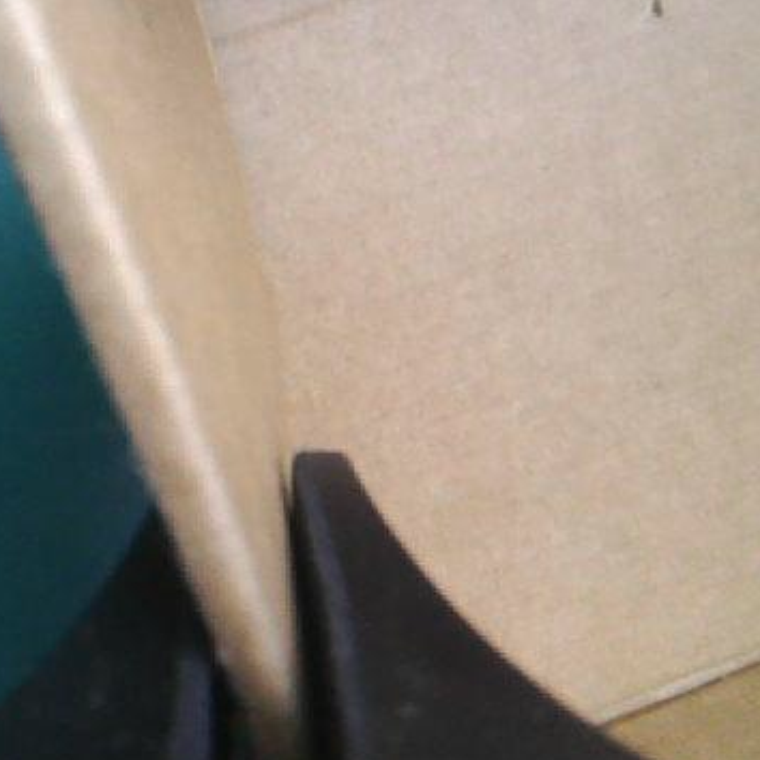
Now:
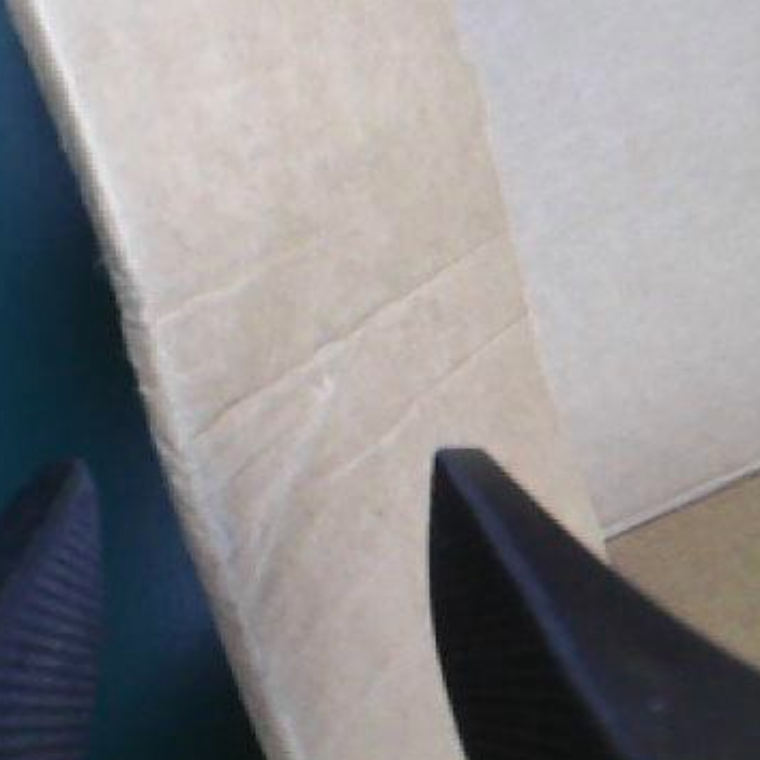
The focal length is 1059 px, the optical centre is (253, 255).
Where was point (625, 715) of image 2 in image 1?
on the gripper
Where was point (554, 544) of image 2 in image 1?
on the gripper
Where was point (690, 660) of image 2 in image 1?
on the gripper
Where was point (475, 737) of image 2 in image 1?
on the gripper
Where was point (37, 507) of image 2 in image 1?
on the gripper
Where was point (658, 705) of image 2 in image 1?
on the gripper
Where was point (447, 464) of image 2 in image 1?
on the gripper
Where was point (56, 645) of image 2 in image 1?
on the gripper
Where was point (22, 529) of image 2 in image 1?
on the gripper
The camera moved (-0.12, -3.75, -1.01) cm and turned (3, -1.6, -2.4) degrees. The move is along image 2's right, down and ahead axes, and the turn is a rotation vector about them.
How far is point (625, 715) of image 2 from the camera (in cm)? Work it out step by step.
Same point in image 1: it moves with the camera, so can't triangulate
Estimated depth ≈ 6.8 cm
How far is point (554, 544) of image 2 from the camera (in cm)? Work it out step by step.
Same point in image 1: it moves with the camera, so can't triangulate
Estimated depth ≈ 9.3 cm
